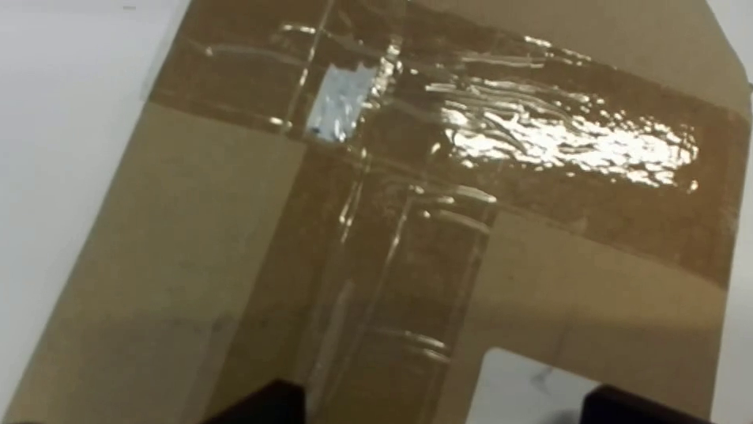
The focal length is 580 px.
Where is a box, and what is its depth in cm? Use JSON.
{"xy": [428, 179], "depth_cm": 19.9}
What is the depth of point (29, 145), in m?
0.20
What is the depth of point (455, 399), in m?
0.18
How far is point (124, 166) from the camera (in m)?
0.20
